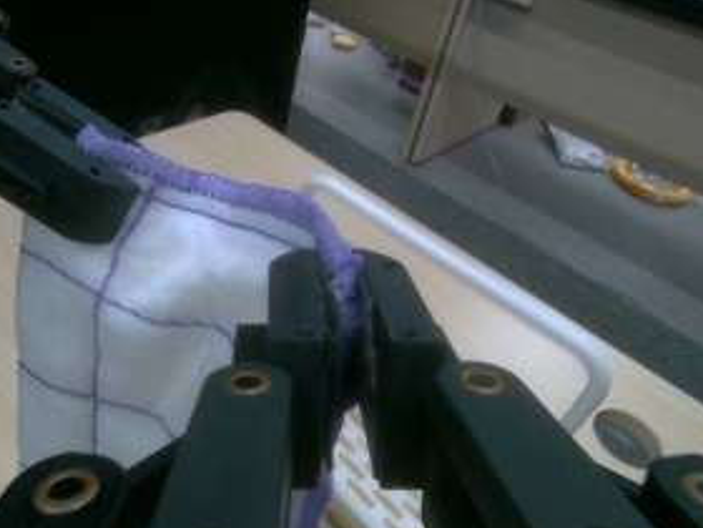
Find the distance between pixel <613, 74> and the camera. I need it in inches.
57.2 in
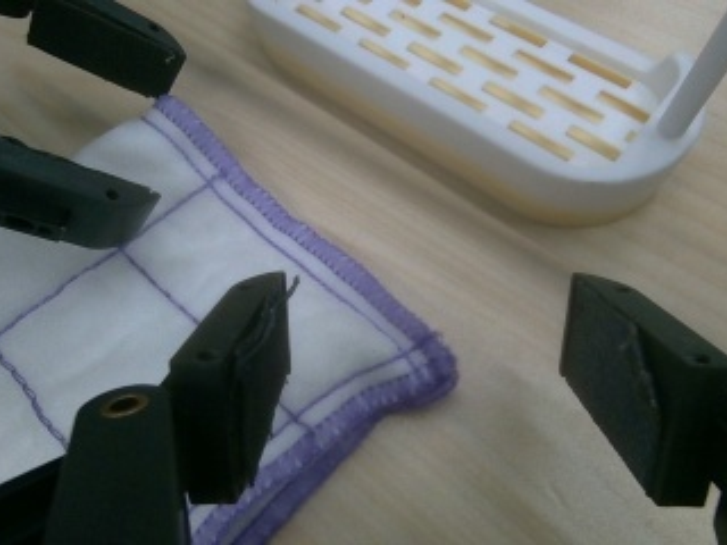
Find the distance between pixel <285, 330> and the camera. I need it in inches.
3.6 in
